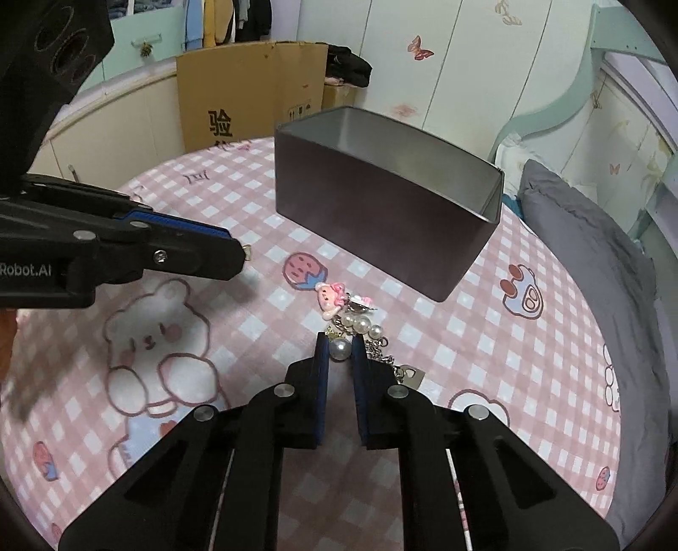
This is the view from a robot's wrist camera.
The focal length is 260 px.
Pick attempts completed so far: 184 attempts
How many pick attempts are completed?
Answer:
184 attempts
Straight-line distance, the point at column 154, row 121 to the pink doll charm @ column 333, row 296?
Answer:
~37.9 inches
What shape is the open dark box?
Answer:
Rectangular
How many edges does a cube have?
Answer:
12 edges
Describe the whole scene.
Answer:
Black gripper jaws reach toward a beaded charm with a pink figure on a pink-and-white checked tablecloth, and another robot arm comes in from the left. An open dark box stands behind the charm. In the background are a cardboard box, hanging clothes, pale walls with butterfly decorations and grey bedding.
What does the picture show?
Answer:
A robot gripper is at a beaded charm on a checked tablecloth, with an open box just behind it.
